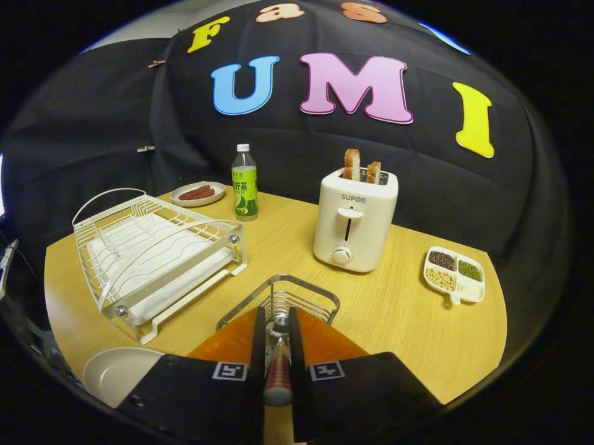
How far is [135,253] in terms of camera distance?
0.323 m

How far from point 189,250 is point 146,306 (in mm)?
169

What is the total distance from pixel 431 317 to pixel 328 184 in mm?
290

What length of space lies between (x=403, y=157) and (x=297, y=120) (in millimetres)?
356

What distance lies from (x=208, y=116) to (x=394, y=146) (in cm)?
74.8

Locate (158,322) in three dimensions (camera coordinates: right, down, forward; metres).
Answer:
(-0.180, 0.151, 0.190)

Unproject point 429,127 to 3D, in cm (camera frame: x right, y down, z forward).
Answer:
(39.9, -32.6, 43.6)

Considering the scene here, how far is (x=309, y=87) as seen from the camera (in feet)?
1.681

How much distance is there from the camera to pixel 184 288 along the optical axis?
0.258 m

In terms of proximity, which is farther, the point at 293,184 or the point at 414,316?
the point at 293,184

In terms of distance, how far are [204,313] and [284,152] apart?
2.008ft

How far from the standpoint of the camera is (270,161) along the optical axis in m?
0.705

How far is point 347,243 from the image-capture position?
1.020 ft

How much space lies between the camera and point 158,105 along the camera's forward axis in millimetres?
745

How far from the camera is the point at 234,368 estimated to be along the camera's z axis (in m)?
0.057

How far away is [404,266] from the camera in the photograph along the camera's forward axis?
1.177ft

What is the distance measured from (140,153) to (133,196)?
0.282 m

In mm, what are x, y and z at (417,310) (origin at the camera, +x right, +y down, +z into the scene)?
(192, 152, 246)

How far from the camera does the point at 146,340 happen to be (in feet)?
0.550

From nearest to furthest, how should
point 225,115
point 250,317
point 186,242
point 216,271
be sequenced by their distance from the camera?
1. point 250,317
2. point 216,271
3. point 186,242
4. point 225,115

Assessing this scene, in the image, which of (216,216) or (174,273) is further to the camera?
(216,216)

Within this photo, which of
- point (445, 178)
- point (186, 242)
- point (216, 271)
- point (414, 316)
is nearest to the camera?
point (414, 316)

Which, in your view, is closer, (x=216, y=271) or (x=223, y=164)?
(x=216, y=271)
